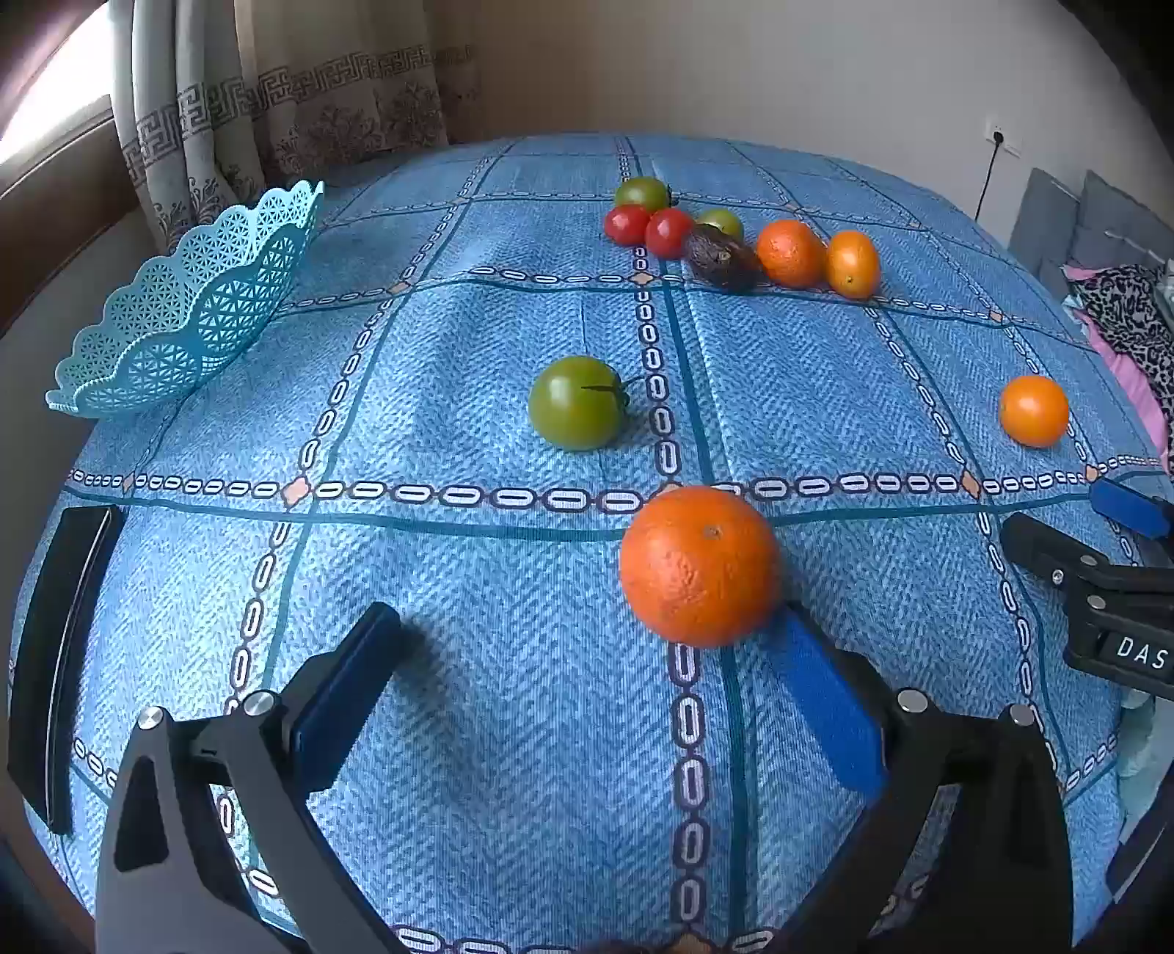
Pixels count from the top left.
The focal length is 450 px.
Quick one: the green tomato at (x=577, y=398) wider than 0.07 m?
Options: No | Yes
No
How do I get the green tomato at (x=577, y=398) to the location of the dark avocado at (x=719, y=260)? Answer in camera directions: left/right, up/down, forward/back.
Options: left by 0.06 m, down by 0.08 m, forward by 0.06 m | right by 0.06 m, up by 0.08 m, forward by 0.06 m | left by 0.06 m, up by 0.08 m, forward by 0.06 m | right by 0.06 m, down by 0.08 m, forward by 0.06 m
right by 0.06 m, up by 0.08 m, forward by 0.06 m
